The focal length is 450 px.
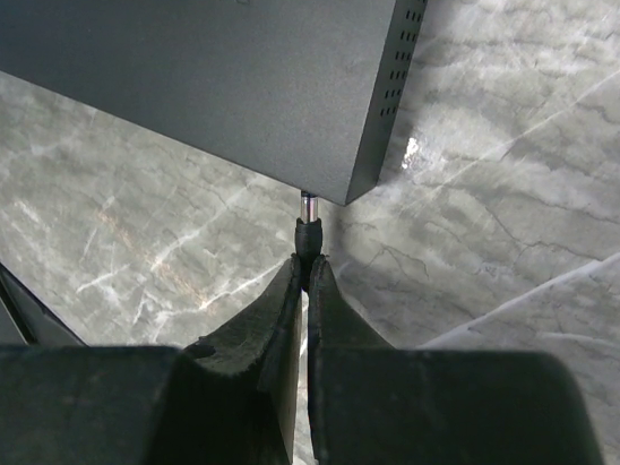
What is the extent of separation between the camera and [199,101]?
0.133 meters

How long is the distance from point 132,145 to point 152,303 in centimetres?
7.6

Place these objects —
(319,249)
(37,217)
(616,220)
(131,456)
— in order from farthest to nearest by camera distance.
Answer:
(37,217) → (319,249) → (616,220) → (131,456)

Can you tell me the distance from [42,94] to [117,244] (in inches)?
3.05

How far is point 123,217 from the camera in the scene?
20.5cm

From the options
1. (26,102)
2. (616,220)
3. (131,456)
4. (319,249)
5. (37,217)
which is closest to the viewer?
(131,456)

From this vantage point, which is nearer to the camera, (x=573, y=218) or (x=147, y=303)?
(x=573, y=218)

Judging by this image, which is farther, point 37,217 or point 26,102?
point 37,217

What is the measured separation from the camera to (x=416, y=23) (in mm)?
116

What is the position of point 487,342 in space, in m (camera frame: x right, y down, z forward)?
(0.056, 0.035, 0.140)

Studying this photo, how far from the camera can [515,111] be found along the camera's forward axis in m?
0.115

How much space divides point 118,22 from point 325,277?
0.102 m

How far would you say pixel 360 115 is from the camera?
111 millimetres

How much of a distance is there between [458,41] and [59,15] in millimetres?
131

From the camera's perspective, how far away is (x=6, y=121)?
0.740ft

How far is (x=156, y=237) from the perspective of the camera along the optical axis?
0.652 feet

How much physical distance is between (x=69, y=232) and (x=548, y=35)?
0.225 m

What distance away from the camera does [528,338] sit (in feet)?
0.437

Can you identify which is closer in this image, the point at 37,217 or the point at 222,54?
the point at 222,54

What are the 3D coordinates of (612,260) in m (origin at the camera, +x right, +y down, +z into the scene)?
(0.081, 0.008, 0.116)

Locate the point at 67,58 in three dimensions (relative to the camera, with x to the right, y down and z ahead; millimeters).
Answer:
(-84, -61, 154)

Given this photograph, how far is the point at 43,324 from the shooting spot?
269 millimetres

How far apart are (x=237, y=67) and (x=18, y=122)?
0.520 feet
